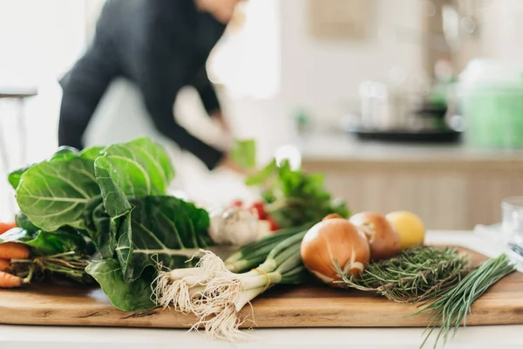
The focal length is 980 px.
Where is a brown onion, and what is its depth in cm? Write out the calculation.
Location: (335, 249)
Edge pixels: (301, 251), (369, 248)
Apparent span = sqrt((369 - 301)^2 + (251 - 248)^2) = 68 px
Physical span: about 8.2 cm
Distance = focal length * physical span / apparent span = 980 * 8.2 / 68 = 118.2 cm
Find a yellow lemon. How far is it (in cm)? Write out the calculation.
Location: (407, 228)
Edge pixels: (394, 212), (421, 243)
Apparent span = sqrt((421 - 394)^2 + (243 - 212)^2) = 41 px
Physical span: about 5.7 cm
Distance = focal length * physical span / apparent span = 980 * 5.7 / 41 = 136.2 cm
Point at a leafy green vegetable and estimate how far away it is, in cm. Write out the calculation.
Location: (108, 216)
Edge pixels: (10, 181), (209, 244)
Apparent span = sqrt((209 - 10)^2 + (244 - 181)^2) = 209 px
Physical span: about 25.7 cm
Distance = focal length * physical span / apparent span = 980 * 25.7 / 209 = 120.5 cm
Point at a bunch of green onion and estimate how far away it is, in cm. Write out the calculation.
Location: (230, 285)
Edge pixels: (159, 304), (300, 254)
Apparent span = sqrt((300 - 159)^2 + (304 - 254)^2) = 150 px
Physical span: about 17.1 cm
Distance = focal length * physical span / apparent span = 980 * 17.1 / 150 = 111.7 cm
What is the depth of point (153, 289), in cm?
112.7
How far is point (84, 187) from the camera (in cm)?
121.5
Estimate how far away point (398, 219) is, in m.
1.34
